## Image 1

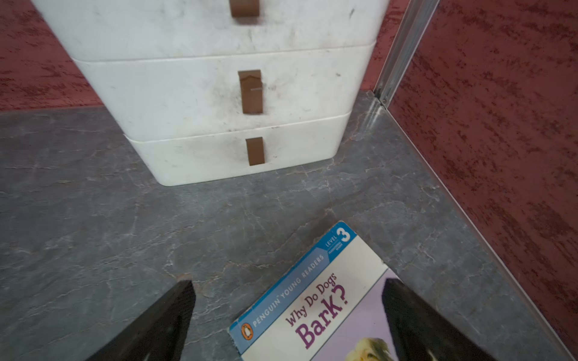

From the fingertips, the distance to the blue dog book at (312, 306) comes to 11.9 centimeters.
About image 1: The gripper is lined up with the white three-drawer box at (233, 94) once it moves 5.2 centimeters left and 6.7 centimeters up.
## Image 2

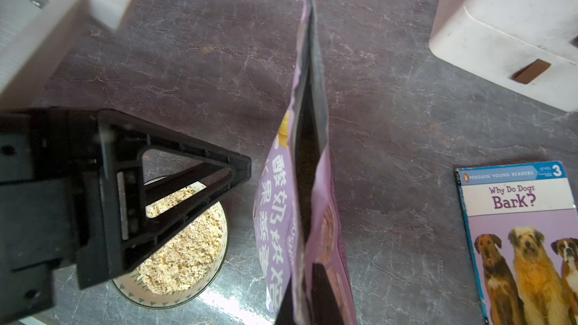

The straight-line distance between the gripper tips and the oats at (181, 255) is 18.7 centimeters.
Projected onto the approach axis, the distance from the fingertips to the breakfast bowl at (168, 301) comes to 6.2 centimeters.
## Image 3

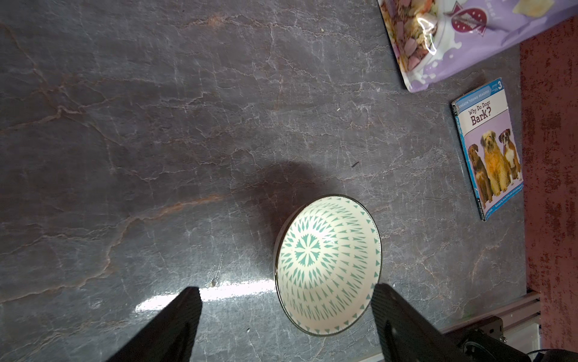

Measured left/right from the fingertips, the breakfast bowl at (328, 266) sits 4.8 centimeters right.
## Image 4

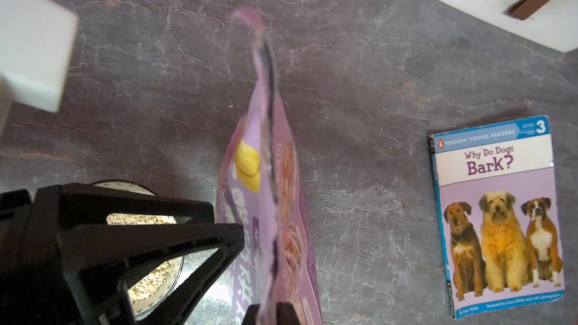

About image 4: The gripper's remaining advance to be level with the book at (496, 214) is 20.1 centimeters.
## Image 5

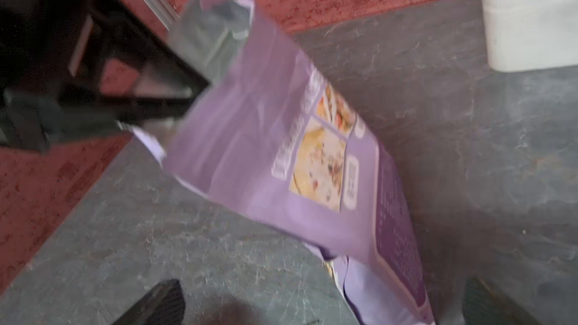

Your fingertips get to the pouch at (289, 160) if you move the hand 1.5 centimeters left, 0.6 centimeters up and 6.4 centimeters forward.
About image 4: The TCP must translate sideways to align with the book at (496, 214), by 30.0 centimeters right.
